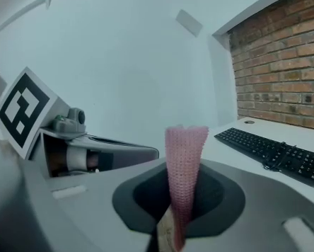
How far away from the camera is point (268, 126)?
0.387m

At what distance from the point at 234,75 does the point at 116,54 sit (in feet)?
2.947

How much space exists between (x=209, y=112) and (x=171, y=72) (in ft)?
1.423

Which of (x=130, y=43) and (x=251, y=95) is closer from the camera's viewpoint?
(x=251, y=95)

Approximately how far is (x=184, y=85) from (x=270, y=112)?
625 mm

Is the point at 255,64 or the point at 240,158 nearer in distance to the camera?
the point at 240,158

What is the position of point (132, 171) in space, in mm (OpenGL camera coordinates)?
(-19, -35, -83)

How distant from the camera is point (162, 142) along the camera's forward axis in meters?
0.824

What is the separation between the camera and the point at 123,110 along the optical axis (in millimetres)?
742

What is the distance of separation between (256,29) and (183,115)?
31.27 inches

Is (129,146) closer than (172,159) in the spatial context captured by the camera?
No

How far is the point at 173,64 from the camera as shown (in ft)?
2.279

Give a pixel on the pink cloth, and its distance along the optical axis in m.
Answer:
(185, 155), 0.072 m

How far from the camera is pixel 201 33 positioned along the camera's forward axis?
0.576 m

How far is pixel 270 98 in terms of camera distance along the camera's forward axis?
385mm

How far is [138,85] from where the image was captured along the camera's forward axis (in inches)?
27.97

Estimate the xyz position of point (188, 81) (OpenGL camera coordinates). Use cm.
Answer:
(23.1, 33.4, -73.3)

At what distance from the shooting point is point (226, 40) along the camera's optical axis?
1.784ft
